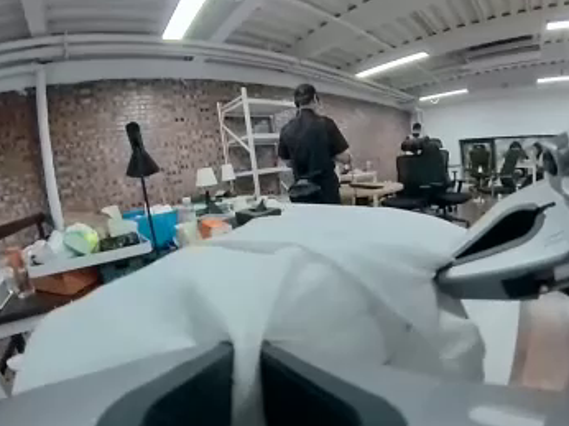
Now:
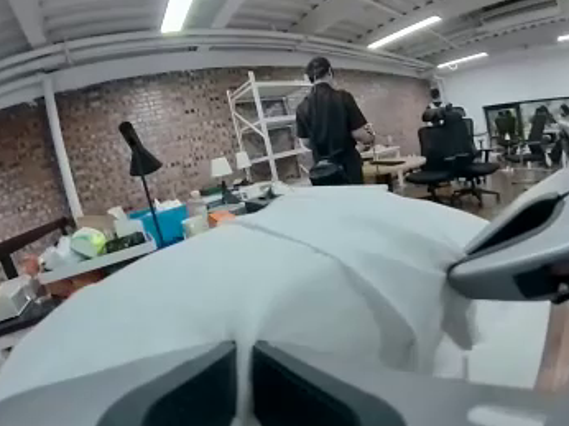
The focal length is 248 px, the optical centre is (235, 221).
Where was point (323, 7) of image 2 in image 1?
[318, 33]
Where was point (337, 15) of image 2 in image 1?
[331, 42]
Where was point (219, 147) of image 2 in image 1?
[205, 157]
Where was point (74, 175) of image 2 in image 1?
[57, 170]
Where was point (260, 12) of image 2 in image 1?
[258, 31]
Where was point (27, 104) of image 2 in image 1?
[16, 92]
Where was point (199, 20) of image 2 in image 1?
[200, 32]
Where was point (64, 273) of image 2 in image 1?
[54, 268]
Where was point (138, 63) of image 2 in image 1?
[134, 66]
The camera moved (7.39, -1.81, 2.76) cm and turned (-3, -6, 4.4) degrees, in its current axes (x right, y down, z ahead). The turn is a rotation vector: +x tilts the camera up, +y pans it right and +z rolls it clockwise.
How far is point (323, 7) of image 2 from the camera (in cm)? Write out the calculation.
Match in image 1: (318, 33)
Lens distortion: too large to triangulate
Depth ≈ 271.6 cm
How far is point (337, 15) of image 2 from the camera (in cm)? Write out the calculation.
Match in image 1: (331, 42)
Lens distortion: too large to triangulate
Depth ≈ 262.6 cm
